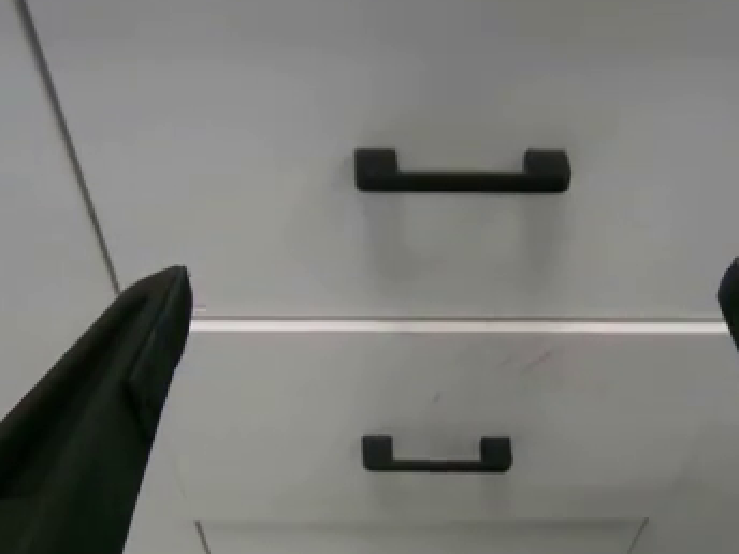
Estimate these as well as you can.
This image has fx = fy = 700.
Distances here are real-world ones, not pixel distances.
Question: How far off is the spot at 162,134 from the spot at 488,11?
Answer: 5.8 in

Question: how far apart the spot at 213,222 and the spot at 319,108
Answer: 3.2 in

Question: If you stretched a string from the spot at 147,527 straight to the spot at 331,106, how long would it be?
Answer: 14.8 in

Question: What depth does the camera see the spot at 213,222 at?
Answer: 13.6 in

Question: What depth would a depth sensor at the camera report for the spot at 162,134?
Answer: 12.4 in

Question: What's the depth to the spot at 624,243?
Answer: 13.9 in

